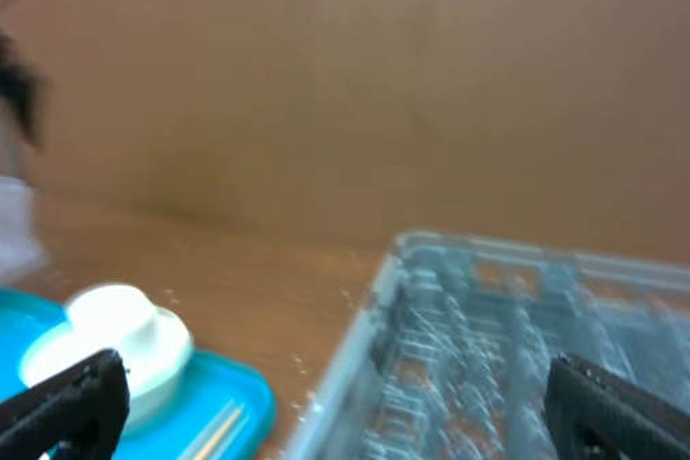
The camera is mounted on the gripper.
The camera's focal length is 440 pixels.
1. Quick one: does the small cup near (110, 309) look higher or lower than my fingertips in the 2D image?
In the 2D image, the small cup near (110, 309) appears higher than the fingertips.
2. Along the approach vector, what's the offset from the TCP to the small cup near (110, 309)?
8.4in forward.
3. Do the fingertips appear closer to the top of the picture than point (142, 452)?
Yes.
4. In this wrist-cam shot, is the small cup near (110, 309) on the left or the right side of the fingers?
Looks like left.
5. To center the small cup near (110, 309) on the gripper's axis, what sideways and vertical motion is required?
It's 7.1in left and 5.6in down in the gripper's frame.
